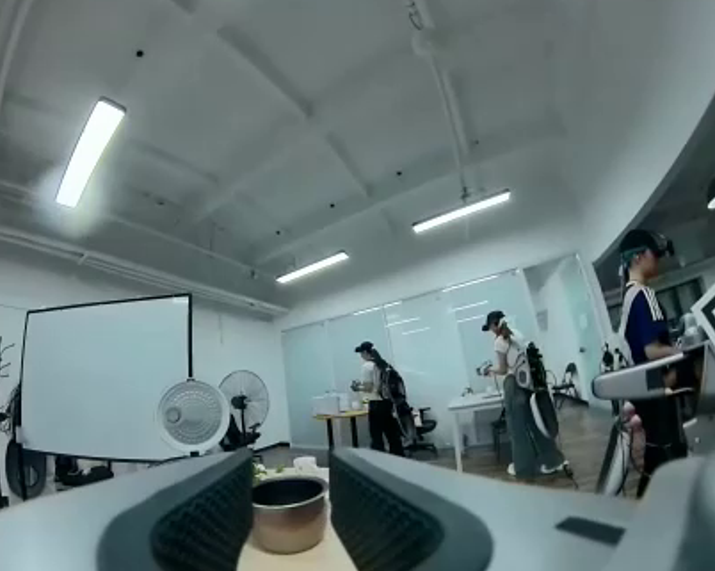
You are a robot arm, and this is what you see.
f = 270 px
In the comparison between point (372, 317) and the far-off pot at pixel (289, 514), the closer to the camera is the far-off pot at pixel (289, 514).
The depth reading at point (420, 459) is 312 cm.
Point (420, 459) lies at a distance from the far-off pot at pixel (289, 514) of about 333 cm.
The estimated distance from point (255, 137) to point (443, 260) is 323 cm.
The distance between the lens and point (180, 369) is 109 cm.
